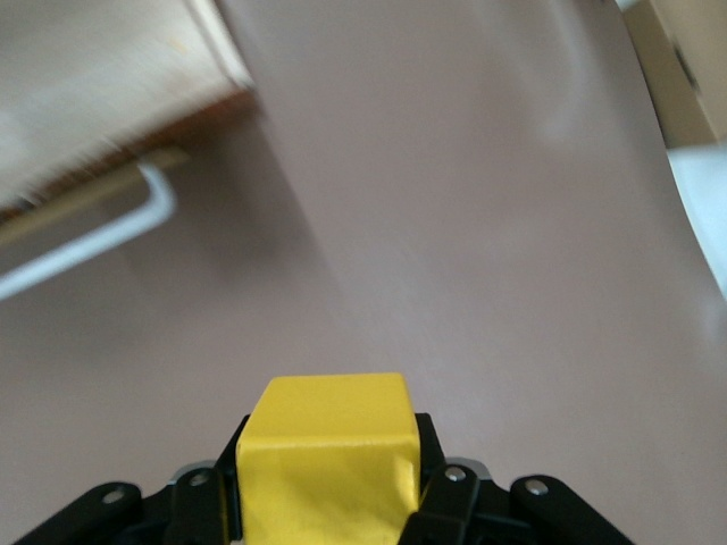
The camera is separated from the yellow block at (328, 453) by 11.3 centimetres.
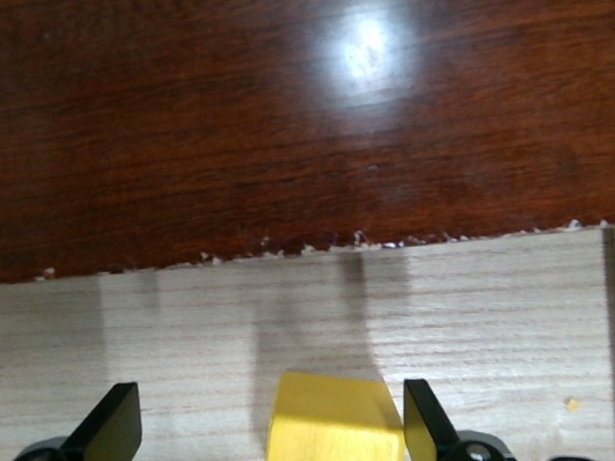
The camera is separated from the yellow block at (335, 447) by 15.8 centimetres.
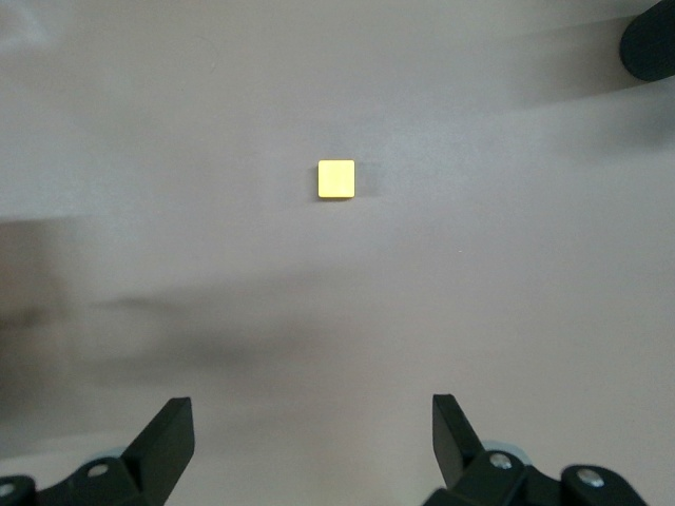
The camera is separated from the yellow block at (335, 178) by 57.5 centimetres.
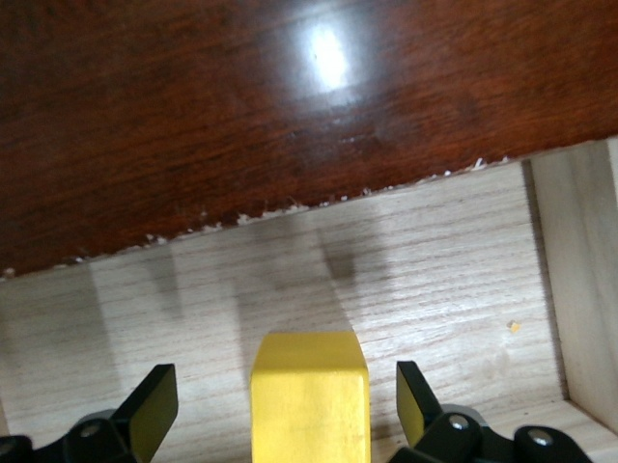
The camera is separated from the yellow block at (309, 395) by 14.9 centimetres.
